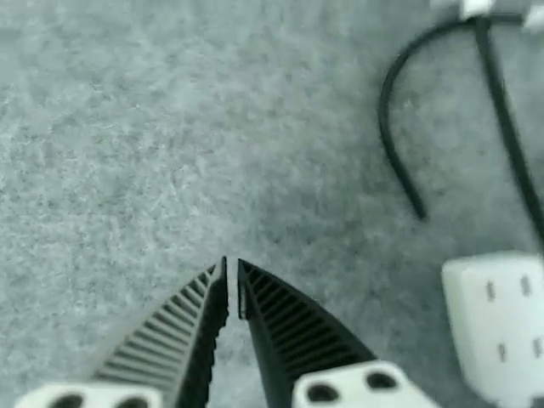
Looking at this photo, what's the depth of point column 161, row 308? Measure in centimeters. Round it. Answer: I'd estimate 9 centimeters.
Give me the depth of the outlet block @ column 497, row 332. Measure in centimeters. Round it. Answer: Roughly 13 centimeters.
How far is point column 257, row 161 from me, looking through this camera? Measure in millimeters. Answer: 164 millimeters.
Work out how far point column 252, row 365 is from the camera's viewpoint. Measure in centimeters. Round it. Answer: Approximately 16 centimeters.
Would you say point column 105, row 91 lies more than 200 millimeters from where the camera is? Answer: No
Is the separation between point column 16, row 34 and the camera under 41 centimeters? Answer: Yes
